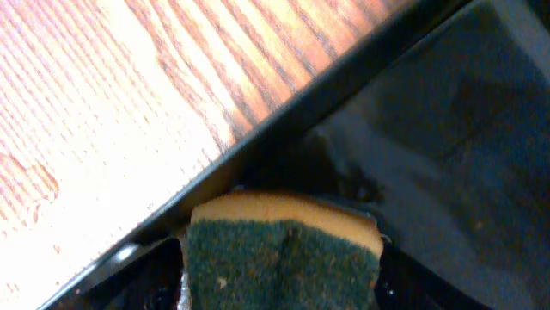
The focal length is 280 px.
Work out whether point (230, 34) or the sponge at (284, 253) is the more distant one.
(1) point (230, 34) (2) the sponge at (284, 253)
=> 1
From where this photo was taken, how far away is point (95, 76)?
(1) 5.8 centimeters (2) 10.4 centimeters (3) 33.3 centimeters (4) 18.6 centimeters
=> 2
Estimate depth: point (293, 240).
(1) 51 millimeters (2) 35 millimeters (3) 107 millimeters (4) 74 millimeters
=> 4
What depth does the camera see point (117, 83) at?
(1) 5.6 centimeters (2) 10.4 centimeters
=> 2
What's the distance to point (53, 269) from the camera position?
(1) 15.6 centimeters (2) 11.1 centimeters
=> 2
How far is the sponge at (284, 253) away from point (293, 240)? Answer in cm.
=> 0.4 centimeters
